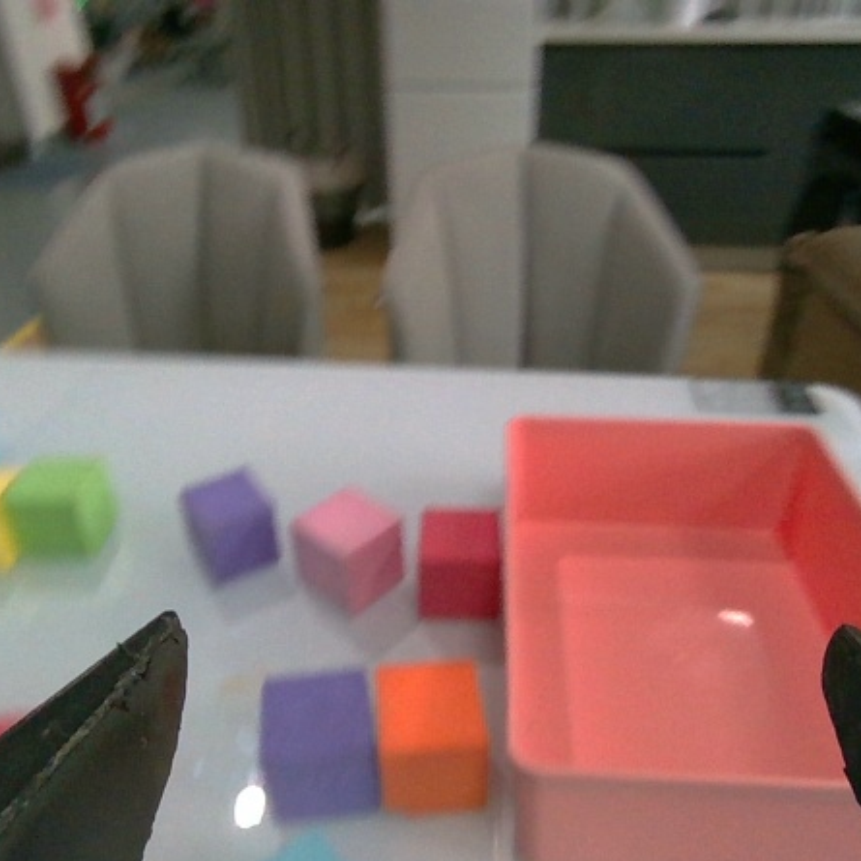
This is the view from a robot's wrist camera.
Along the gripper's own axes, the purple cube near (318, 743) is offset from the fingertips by 2.9 inches left, 10.2 inches down and 8.1 inches forward.
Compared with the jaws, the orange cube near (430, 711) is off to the left.
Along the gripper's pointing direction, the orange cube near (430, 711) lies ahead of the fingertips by 8.8 inches.
